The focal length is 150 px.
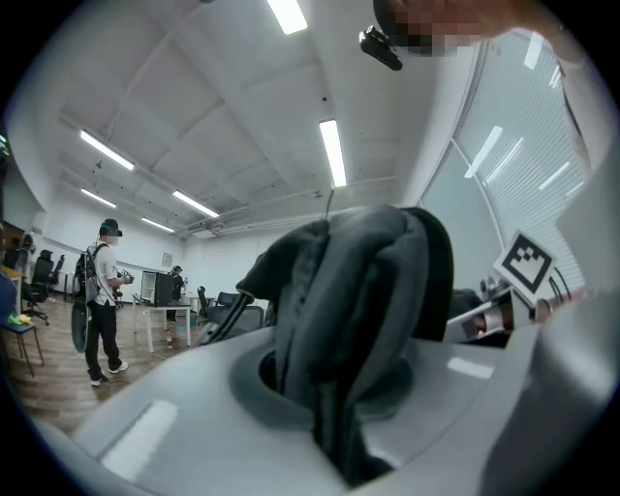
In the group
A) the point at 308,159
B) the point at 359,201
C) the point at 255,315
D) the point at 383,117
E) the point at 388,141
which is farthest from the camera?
the point at 359,201

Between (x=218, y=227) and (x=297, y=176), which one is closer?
(x=297, y=176)

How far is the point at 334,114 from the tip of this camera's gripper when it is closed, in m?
2.983

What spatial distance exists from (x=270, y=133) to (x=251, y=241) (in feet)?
10.227

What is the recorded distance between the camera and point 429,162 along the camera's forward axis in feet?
4.664

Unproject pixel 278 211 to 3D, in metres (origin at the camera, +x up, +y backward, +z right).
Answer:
(1.044, -4.244, -1.035)

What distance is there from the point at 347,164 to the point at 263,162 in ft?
6.184

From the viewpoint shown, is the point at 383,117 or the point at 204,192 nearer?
the point at 383,117

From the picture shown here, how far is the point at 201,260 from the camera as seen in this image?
483.8 centimetres

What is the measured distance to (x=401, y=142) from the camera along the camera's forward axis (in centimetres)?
211.5

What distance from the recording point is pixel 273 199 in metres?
3.098

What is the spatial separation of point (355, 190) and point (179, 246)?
23.701 ft

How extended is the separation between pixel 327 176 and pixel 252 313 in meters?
3.472

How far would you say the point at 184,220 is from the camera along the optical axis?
455.5cm

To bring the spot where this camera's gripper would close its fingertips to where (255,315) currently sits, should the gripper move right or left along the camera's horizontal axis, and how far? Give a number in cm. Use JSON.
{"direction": "left", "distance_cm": 59.2}

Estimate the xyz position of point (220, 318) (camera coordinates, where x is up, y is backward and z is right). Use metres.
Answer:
(-0.661, -1.131, -0.850)

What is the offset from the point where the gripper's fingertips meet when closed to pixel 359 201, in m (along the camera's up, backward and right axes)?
(1.209, -3.494, 1.205)

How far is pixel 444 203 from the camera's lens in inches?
53.72

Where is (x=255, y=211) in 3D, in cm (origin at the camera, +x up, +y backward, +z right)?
(112.1, -444.6, -185.8)

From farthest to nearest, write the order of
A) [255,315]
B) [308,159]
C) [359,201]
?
[359,201]
[308,159]
[255,315]

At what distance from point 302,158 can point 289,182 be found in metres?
0.788

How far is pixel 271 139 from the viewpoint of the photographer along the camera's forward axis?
2.403 meters

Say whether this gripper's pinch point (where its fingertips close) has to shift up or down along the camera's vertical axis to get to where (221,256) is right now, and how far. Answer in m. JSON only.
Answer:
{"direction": "down", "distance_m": 0.288}

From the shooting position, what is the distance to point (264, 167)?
3.135m

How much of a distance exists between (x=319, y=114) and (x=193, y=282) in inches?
258.01

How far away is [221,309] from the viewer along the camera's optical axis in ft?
3.908
